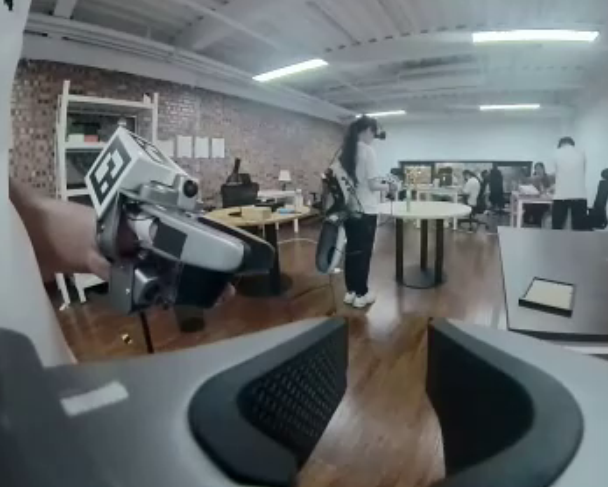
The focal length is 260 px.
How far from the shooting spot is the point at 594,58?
5.123ft

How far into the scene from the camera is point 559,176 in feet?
6.22

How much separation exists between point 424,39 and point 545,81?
2.39m

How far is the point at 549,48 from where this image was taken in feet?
5.89

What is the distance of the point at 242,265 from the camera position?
7.95 inches

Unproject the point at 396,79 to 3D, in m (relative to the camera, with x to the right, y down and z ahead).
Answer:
(1.319, -2.554, 3.460)

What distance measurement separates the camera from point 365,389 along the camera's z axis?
4.066 feet

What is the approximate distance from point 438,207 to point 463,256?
39.52 inches

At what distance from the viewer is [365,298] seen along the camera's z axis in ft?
6.62

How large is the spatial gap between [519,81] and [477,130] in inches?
47.75

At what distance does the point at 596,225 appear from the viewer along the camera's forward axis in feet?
6.49

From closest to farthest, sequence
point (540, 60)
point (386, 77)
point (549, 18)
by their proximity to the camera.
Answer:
point (549, 18) → point (540, 60) → point (386, 77)

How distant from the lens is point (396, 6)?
6.193 feet

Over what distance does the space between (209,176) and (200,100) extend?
998mm

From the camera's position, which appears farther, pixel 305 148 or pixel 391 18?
pixel 305 148

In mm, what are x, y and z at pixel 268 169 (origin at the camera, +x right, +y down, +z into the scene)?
(-607, -1200, 4390)

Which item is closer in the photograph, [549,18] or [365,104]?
[549,18]

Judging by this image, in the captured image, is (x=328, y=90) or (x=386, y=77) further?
(x=328, y=90)

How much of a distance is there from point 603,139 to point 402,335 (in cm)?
377.6

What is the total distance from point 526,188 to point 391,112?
3.11 metres

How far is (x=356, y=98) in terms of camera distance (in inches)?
177.06

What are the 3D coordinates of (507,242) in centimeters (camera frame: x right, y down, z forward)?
(92.6, 2.6, 99.6)

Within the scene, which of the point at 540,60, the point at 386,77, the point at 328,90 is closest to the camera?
the point at 540,60
